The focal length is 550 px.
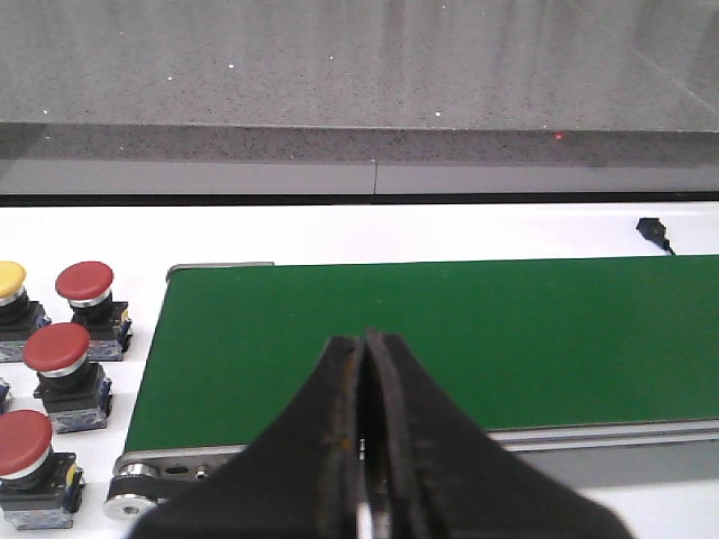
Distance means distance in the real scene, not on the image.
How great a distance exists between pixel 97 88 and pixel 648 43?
0.74 metres

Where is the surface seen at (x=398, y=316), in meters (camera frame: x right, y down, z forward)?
(0.026, 0.050, 0.386)

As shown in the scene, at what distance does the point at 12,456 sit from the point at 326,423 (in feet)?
0.95

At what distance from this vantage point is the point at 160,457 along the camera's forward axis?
29.7 centimetres

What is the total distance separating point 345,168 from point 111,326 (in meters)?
0.28

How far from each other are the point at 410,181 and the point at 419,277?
8.41 inches

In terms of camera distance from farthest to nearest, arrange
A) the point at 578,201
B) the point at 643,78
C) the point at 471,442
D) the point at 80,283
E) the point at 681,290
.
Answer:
the point at 643,78 → the point at 578,201 → the point at 681,290 → the point at 80,283 → the point at 471,442

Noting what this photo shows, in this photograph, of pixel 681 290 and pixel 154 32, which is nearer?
pixel 681 290

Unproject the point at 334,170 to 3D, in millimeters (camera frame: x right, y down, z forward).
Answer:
(-28, -80, 590)

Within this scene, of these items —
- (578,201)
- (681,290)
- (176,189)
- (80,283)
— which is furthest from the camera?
(578,201)

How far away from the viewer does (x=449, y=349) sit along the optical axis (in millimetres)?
364

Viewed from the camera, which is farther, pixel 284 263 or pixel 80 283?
pixel 284 263

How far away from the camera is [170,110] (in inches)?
22.00

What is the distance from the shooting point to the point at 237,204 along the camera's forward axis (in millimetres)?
606

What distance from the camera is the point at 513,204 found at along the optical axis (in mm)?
627

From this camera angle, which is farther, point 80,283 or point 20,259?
point 20,259

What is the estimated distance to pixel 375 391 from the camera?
10.3 centimetres

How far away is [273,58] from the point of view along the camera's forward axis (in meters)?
0.69

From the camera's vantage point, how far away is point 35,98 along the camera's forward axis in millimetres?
566

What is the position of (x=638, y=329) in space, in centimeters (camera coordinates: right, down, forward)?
(19.3, 5.9, 38.5)

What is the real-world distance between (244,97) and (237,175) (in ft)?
0.28

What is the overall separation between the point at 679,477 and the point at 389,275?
0.24m

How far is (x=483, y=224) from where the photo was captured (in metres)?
0.60
